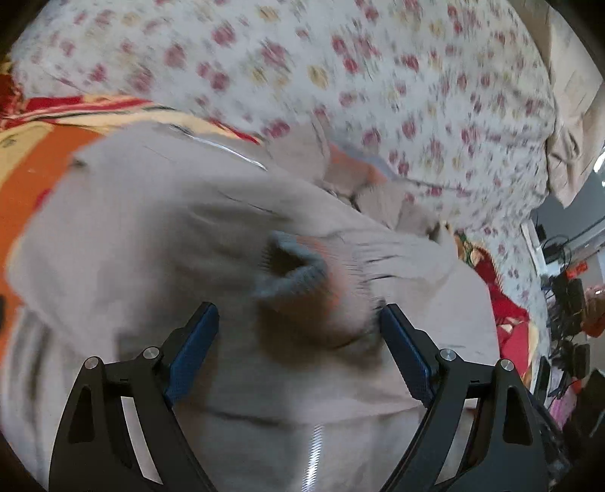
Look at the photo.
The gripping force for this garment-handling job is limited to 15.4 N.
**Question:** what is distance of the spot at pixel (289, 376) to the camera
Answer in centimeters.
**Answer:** Maybe 11.8 centimeters.

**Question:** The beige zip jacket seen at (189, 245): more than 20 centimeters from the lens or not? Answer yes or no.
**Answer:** no

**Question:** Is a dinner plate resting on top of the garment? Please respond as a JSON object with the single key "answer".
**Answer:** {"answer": "no"}

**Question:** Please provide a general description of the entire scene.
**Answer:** A crumpled, light grey-beige garment with a metallic zipper lies in front of a black gripper with blue pads on its fingers. Behind it is a pale fabric printed with small flowers, and brightly coloured cloth in red, orange and yellow is visible around the garment. Assorted objects and cables appear in the background on the right.

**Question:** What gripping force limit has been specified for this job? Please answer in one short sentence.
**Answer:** The gripping force limit is 15.4 N.

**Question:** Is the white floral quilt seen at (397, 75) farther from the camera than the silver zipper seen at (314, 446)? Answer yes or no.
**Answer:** yes

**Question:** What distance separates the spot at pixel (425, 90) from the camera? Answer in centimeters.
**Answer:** Its depth is about 24.0 centimeters.

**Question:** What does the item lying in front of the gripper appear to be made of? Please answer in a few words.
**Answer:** Soft woven fabric

